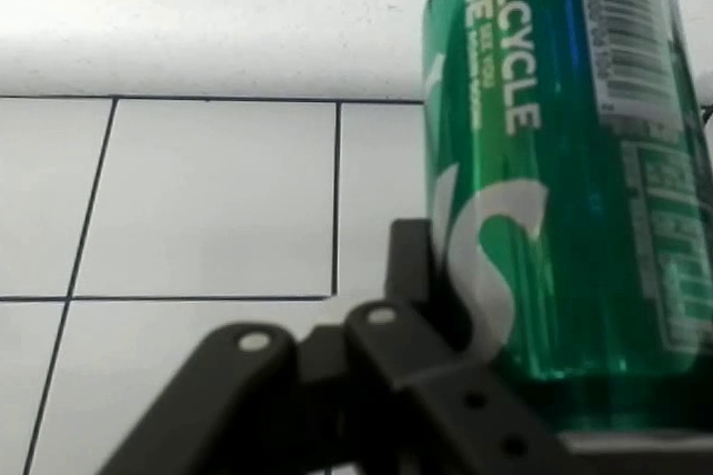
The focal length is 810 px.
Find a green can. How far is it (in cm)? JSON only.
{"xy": [572, 194], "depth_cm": 13.5}
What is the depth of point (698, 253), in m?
0.134
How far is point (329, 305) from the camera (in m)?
0.630
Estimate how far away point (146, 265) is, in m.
0.642
